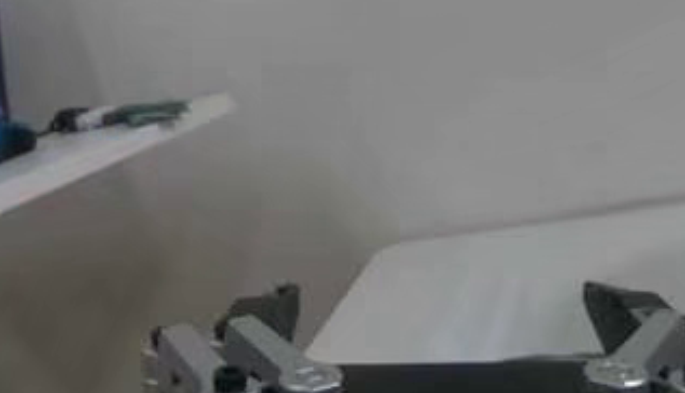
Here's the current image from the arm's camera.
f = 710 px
camera range to the point at (178, 143) - 84.8 centimeters
distance camera to the point at (273, 20) - 76.1 centimeters
the point at (96, 309) camera range - 96.7 centimeters
camera-to-point at (394, 307) distance - 63.6 centimeters
